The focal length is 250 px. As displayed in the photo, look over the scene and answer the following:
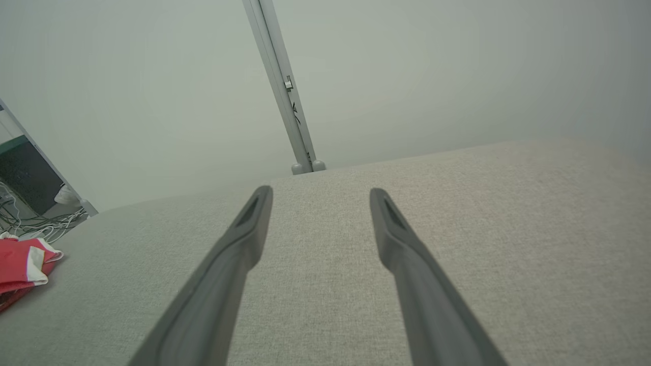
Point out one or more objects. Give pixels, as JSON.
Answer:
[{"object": "jersey", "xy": [20, 264]}]

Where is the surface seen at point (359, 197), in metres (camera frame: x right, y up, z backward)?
(0.051, -0.023, -0.356)

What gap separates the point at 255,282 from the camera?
26.9cm

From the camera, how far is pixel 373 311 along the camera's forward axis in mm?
215

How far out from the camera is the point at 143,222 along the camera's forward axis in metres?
0.459

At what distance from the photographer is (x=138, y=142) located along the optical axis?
815 millimetres

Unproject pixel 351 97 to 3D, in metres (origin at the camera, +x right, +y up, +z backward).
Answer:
(0.072, 0.219, -0.652)

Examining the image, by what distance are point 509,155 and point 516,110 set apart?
1.137 ft

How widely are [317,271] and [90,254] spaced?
417 mm

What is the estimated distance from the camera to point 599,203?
25.1 centimetres

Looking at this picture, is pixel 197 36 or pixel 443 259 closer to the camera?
pixel 443 259

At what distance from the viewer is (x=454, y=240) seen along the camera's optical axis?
255 millimetres

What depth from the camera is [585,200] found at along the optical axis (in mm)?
259

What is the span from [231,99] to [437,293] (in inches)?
29.25

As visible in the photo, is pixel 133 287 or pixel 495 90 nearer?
pixel 133 287

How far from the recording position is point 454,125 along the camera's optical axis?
65.4 cm

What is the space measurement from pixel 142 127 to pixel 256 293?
78.6cm

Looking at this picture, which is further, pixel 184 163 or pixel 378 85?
pixel 184 163
